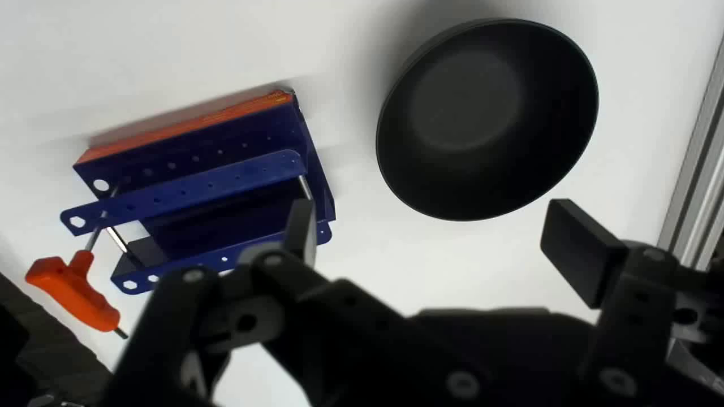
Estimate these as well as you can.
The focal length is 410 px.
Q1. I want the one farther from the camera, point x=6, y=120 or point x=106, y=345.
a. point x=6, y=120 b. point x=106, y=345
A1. b

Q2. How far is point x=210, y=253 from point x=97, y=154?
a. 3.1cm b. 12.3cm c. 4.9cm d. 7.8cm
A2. b

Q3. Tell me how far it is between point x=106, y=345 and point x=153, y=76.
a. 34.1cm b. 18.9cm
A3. a

